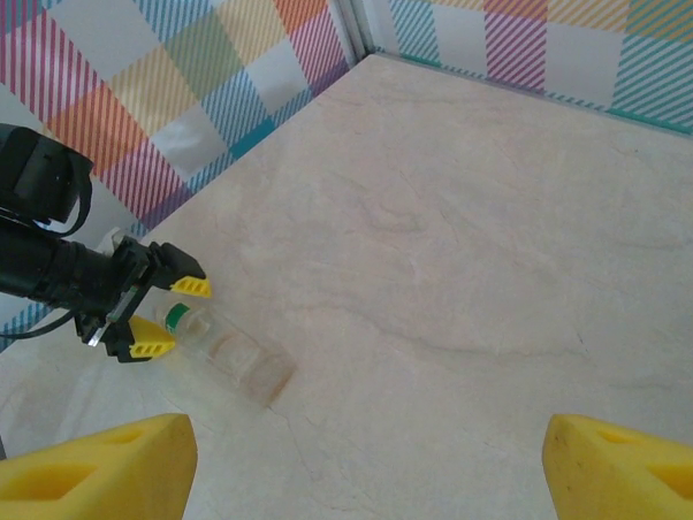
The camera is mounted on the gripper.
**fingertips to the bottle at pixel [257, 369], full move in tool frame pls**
10.5 cm to the left, 20.7 cm down, 27.9 cm forward.

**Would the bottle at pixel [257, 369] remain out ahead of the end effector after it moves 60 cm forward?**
No.

